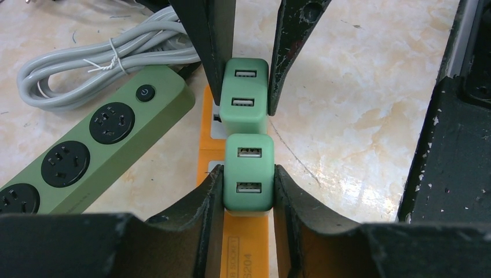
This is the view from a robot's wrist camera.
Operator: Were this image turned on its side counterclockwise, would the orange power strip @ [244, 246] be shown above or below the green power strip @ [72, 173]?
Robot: Above.
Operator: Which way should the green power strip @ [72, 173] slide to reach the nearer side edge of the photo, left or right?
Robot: Left.
